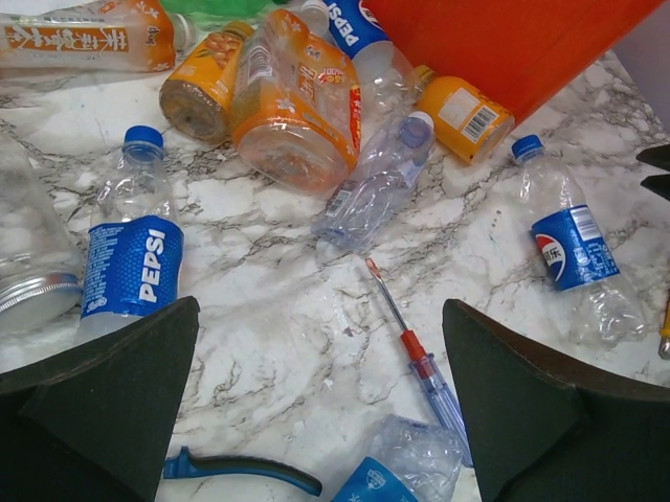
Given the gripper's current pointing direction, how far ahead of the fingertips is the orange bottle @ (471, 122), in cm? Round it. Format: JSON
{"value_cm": 28}
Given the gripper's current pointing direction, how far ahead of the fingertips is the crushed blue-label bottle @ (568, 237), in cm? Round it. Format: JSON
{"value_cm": 20}
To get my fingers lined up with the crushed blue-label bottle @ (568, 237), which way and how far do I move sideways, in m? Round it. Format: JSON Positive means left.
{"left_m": -0.24}
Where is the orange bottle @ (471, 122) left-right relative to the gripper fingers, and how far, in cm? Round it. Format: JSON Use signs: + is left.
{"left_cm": -14}
